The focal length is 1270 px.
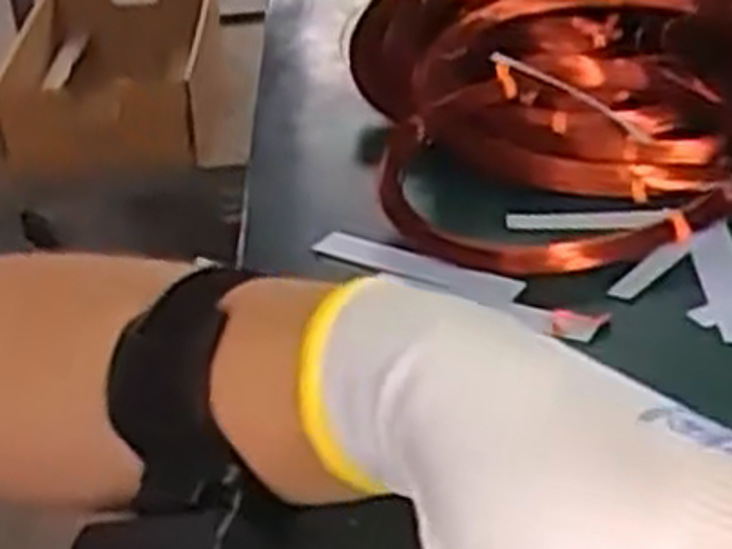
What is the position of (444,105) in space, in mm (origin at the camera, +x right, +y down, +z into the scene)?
(45, -97, 733)

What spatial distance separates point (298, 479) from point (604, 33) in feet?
1.773

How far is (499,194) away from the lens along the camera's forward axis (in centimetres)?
69.7

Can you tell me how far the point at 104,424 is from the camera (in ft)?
1.145

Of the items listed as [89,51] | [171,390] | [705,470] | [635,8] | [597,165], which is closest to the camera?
[705,470]

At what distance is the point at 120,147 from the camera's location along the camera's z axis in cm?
202.5

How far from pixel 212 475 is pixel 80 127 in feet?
5.897

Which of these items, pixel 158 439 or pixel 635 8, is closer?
pixel 158 439

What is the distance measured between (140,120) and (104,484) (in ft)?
5.660

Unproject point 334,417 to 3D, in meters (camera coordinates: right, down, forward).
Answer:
(-0.008, 0.035, 0.308)

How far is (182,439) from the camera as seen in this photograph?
1.096 ft

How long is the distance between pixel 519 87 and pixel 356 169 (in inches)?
4.18

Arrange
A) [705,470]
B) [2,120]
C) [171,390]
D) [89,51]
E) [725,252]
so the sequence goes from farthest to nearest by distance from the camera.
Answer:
[89,51] → [2,120] → [725,252] → [171,390] → [705,470]

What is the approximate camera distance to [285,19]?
98.3 cm

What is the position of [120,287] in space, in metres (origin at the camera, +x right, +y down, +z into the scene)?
(-0.071, 0.004, 0.362)

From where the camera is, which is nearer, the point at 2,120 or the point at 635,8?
the point at 635,8

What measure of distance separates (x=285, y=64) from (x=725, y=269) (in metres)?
0.418

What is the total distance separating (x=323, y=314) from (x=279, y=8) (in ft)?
2.426

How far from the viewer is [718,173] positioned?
2.226 ft

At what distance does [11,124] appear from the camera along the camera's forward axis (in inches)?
80.95

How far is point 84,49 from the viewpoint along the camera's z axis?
2.396 metres

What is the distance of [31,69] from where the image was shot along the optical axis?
2.350 metres
